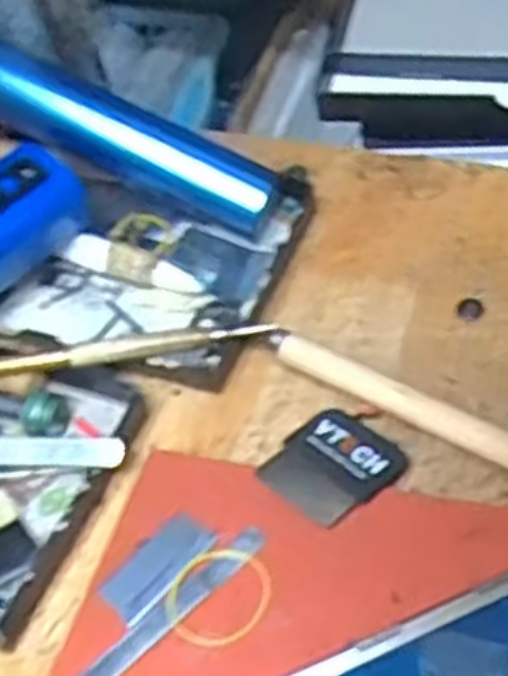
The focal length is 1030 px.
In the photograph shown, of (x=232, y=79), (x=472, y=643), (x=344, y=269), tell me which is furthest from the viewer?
(x=232, y=79)

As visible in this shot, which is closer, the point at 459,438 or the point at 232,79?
the point at 459,438

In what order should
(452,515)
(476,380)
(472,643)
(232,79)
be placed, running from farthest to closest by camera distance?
(232,79) > (476,380) > (452,515) > (472,643)

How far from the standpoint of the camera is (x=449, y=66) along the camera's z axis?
0.446m

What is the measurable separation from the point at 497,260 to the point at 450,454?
0.091 metres

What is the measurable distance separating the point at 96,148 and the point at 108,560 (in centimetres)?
16.7

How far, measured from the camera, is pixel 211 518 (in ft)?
1.122

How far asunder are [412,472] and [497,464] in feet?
0.094

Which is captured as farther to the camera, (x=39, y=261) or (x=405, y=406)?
(x=39, y=261)

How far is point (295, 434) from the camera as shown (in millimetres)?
364

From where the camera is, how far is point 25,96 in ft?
1.356

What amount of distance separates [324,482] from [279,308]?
8.3 cm

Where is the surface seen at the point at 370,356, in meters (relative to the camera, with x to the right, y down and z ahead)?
(0.043, 0.007, 0.378)

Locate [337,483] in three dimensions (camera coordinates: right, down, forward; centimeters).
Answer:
(2.8, 4.8, 34.0)

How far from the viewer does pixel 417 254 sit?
15.99 inches

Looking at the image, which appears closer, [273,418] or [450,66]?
[273,418]

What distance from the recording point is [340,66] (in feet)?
1.534

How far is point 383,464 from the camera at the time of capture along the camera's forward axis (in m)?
0.342

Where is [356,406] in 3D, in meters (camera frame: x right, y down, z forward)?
(0.036, 0.024, 0.364)

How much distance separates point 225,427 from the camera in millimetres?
372

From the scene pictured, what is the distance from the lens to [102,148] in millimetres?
416

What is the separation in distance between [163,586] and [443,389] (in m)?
0.120

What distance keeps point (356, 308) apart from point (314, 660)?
5.57 inches
